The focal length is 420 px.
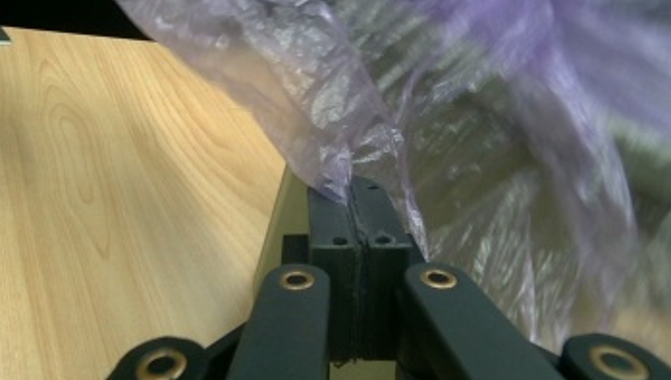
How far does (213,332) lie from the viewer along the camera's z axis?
0.781 ft

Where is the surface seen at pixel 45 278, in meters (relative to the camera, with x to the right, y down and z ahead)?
(-0.161, 0.049, 0.221)

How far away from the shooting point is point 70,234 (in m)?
0.248

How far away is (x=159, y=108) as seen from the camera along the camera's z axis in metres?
0.389

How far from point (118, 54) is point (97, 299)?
12.50 inches

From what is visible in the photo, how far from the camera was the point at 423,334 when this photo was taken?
0.211ft

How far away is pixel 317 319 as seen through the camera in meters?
0.061

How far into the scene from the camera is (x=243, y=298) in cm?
26.5

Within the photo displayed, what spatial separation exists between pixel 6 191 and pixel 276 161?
0.703 feet

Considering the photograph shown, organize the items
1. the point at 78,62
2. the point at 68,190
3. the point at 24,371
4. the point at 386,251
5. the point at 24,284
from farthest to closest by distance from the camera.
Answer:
1. the point at 78,62
2. the point at 68,190
3. the point at 24,284
4. the point at 24,371
5. the point at 386,251

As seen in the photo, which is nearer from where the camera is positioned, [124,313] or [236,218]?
[124,313]

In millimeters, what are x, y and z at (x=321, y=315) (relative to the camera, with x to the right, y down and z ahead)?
(-2, 18, 62)

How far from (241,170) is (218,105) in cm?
11.2

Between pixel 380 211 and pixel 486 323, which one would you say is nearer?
pixel 486 323

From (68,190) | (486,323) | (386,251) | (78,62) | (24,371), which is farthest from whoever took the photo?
(78,62)

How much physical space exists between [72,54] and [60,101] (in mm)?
92

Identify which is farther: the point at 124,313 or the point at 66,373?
the point at 124,313

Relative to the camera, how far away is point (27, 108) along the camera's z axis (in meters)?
0.318

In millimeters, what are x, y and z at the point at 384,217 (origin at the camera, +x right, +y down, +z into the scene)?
(10, 6, 91)

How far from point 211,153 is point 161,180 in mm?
63

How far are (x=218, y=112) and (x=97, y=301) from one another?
246mm

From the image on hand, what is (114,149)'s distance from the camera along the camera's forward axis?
12.72 inches

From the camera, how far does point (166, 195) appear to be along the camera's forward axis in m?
0.306
